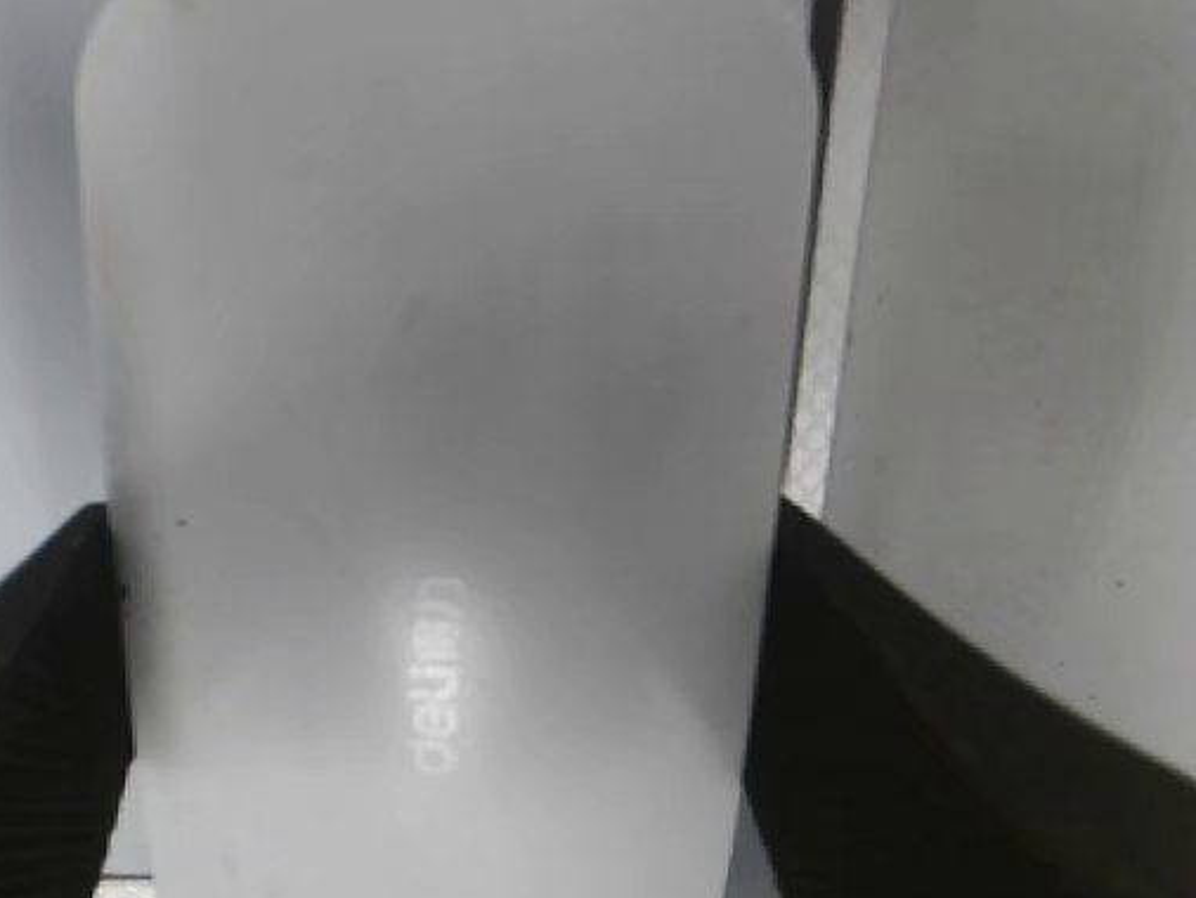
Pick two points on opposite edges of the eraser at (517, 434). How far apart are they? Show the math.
Physical size ≈ 6.0 cm
Edges: (109, 434), (781, 434)
Size in pixels = 781 - 109 = 672 px
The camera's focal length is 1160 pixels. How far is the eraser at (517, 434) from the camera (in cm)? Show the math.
Depth = focal length * physical size / size in pixels = 1160 * 6.0 / 672 = 10.4 cm
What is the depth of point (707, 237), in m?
0.097
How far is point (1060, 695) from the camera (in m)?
0.161
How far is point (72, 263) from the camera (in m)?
0.132
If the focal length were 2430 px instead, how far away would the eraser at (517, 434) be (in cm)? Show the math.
Depth = focal length * physical size / size in pixels = 2430 * 6.0 / 672 = 21.7 cm
